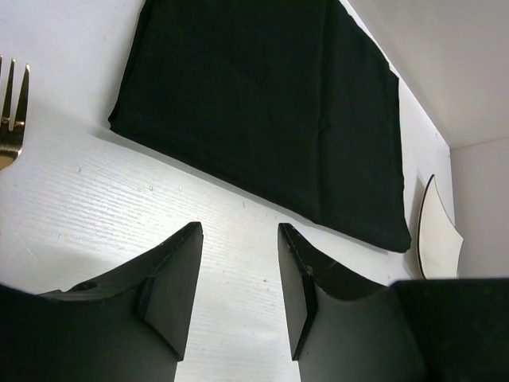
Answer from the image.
Measuring sideways from the fork at pixel (11,137), which edge of the frame, left or right, could a ruler reach in the shortest distance?
Answer:
Left.
With a left-right mirroring error, which side of the gripper would the fork at pixel (11,137) show up on in the camera image, right or left?
Answer:
Right.
